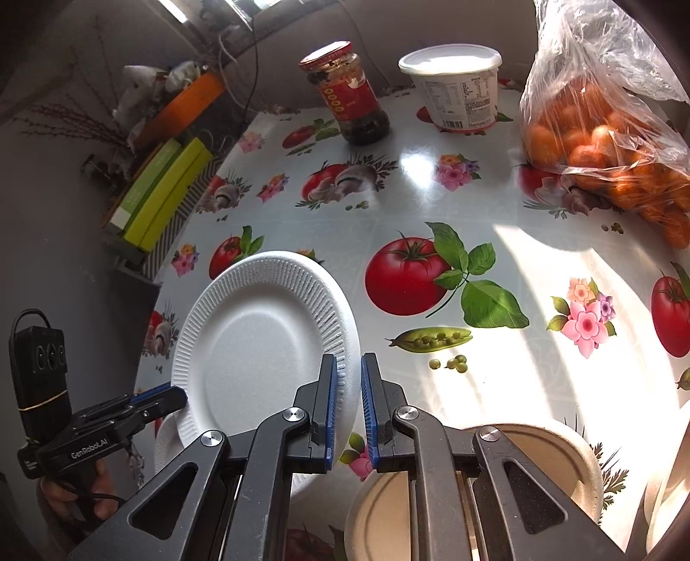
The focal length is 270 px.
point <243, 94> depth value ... 19 in
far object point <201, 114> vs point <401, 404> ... Point <201, 114>
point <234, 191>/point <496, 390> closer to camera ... Point <496, 390>
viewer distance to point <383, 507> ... 4 in
